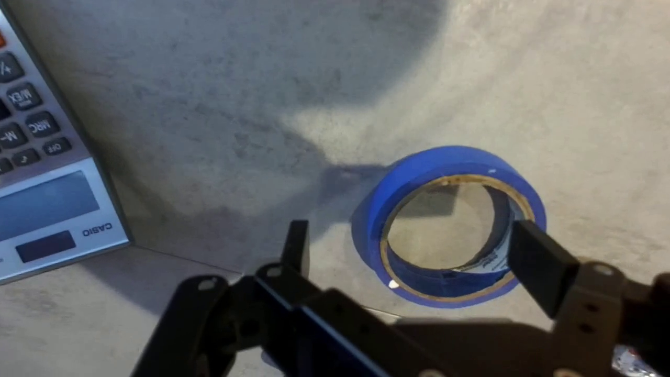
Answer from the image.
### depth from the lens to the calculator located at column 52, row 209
approx. 8 inches

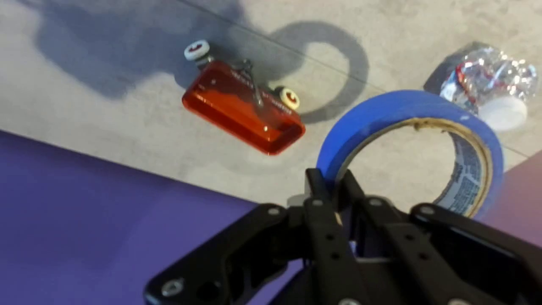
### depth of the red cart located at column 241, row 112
approx. 11 inches

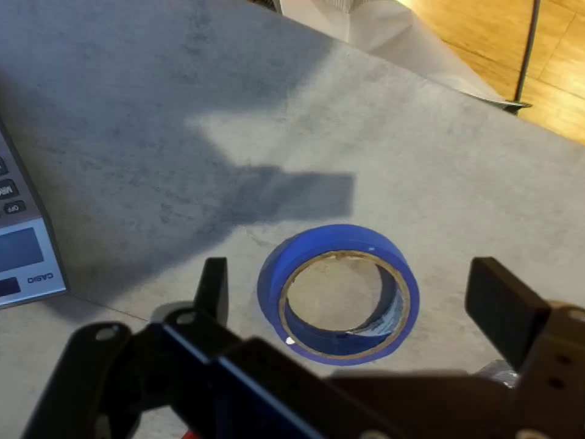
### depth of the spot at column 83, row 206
approx. 11 inches

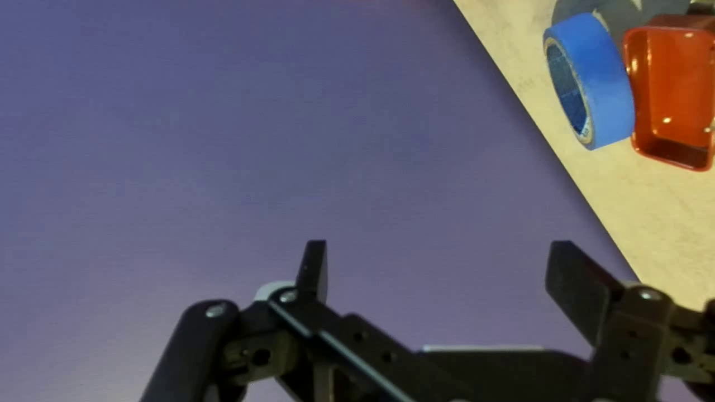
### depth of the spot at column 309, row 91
approx. 16 inches

